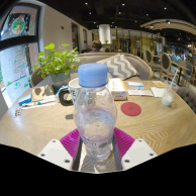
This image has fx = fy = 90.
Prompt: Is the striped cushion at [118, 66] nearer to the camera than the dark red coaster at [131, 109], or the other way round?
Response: dark red coaster

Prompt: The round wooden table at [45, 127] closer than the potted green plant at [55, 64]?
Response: yes

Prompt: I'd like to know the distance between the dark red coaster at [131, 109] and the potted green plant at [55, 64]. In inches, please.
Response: 17.1

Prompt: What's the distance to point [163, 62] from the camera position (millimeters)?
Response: 1801

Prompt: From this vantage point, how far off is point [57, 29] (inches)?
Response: 67.4

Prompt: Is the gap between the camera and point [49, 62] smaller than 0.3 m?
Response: no

